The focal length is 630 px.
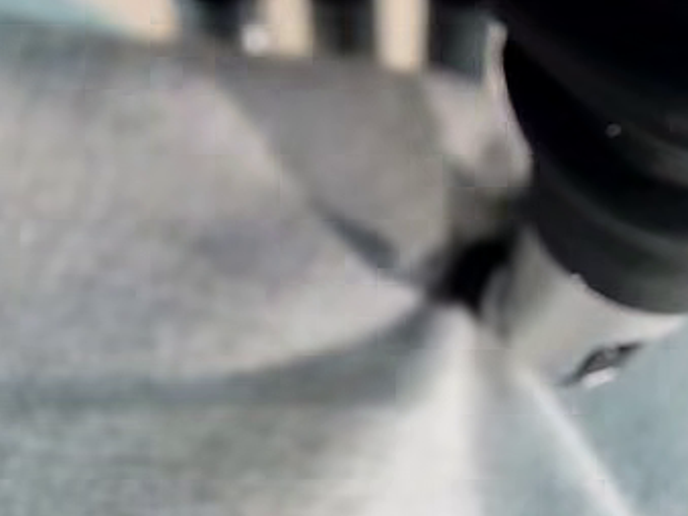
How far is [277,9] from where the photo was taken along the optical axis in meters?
0.13

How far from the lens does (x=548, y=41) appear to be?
65 mm

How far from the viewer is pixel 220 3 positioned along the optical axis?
0.407ft

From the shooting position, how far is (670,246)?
0.208ft

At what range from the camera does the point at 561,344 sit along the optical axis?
0.09m

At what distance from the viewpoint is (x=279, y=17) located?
5.07 inches
